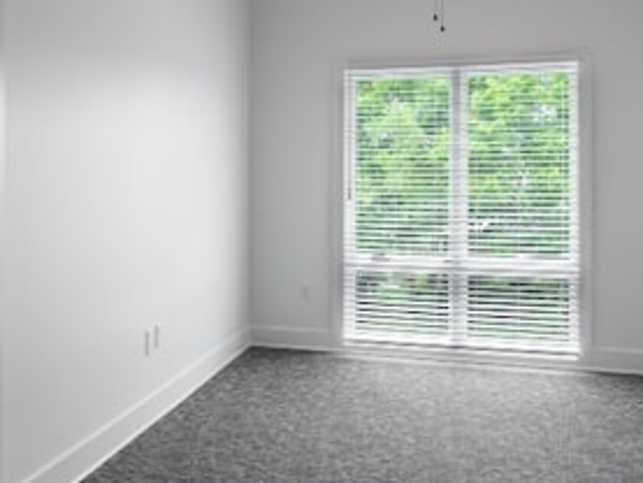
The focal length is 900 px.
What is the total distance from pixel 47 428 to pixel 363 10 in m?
3.54

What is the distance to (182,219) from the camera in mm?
4861

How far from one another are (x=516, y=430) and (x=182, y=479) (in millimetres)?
1635

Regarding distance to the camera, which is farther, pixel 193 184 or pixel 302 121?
pixel 302 121

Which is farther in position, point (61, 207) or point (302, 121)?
point (302, 121)

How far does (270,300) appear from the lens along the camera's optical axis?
6121mm

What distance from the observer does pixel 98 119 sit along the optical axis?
3.78 metres

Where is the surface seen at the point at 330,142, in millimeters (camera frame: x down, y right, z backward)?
(-646, 60, -5915)

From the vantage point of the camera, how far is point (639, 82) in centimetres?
537

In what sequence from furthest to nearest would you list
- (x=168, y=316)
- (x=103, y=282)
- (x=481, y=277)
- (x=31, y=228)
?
1. (x=481, y=277)
2. (x=168, y=316)
3. (x=103, y=282)
4. (x=31, y=228)

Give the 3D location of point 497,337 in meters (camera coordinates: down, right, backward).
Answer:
(0.61, 1.12, -5.72)

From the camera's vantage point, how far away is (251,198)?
609 centimetres

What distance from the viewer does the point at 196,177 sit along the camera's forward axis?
5065 mm

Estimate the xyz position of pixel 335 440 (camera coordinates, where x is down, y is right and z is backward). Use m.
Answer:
(0.91, 0.06, -4.11)

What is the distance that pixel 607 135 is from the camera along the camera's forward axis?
5.43 metres

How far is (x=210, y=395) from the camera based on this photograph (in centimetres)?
490

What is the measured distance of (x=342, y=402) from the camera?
475 centimetres

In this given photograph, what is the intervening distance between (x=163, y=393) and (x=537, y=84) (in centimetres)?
292

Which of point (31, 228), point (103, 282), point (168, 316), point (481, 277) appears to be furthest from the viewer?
point (481, 277)

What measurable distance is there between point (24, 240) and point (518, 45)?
3.48 metres

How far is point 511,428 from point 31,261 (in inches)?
93.8

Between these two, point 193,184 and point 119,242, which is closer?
point 119,242

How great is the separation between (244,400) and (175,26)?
1999mm
